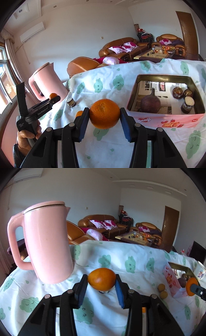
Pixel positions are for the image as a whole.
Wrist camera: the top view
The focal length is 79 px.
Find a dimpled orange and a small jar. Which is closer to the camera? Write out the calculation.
Dimpled orange: at (105, 113), depth ≈ 10.0 cm
Small jar: at (71, 103), depth ≈ 29.4 cm
Compare the depths: 10.0 < 29.4
Answer: dimpled orange
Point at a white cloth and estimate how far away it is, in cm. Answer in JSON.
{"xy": [109, 77], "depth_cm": 31.6}
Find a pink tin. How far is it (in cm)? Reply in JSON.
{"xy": [166, 120], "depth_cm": 10.8}
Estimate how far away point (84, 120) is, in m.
0.089
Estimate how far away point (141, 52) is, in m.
2.318
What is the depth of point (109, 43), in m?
2.438
